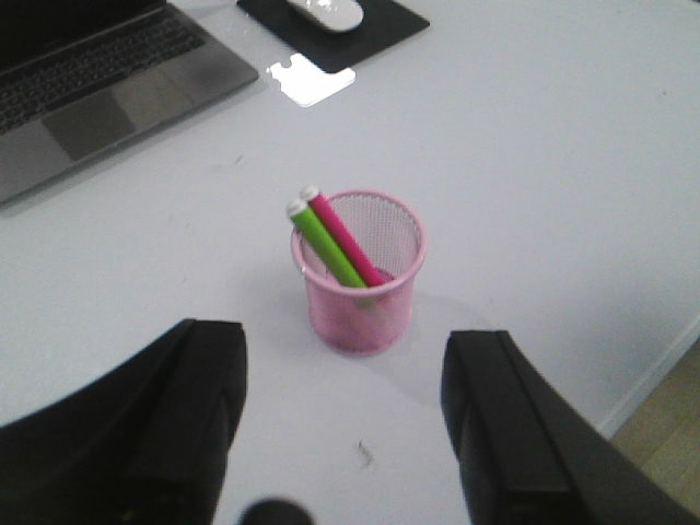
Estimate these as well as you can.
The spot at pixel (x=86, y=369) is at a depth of 16.1 inches.
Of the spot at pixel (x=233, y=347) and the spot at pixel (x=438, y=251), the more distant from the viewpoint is the spot at pixel (x=438, y=251).
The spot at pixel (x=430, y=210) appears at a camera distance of 19.4 inches.
